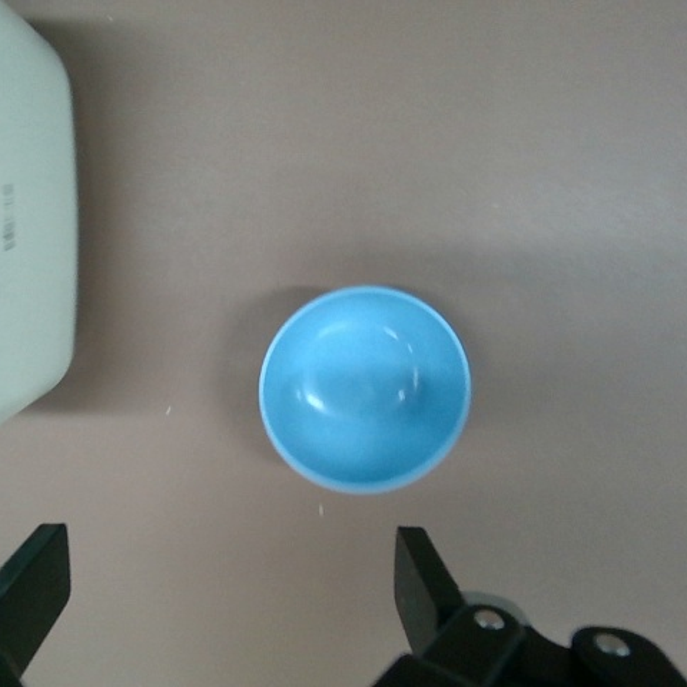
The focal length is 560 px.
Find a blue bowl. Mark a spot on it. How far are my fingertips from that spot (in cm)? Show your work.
Where the fingertips would meet: at (231, 559), depth ~ 16.4 cm
Blue bowl: at (365, 382), depth ~ 39.1 cm
Ahead = object depth - fingertip depth = 39.1 - 16.4 = 22.7 cm
Right of the fingertips ~ 8.0 cm
Down from the fingertips ~ -3.9 cm
Straight-line distance = sqrt(ahead**2 + right**2 + down**2) = sqrt(22.7**2 + 8.0**2 + (-3.9)**2) = 24.4 cm
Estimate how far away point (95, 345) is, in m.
0.404
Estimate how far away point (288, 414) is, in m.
0.382
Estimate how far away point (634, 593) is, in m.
0.439
